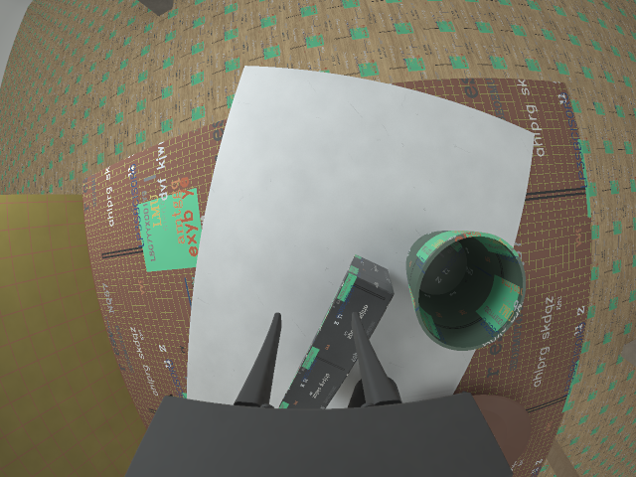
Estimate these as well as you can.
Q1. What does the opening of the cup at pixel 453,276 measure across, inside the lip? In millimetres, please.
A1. 68

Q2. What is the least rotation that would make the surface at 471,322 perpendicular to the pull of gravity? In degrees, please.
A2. 87

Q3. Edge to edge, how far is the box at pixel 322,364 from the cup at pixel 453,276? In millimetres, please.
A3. 11

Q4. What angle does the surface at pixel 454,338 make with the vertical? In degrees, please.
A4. 2

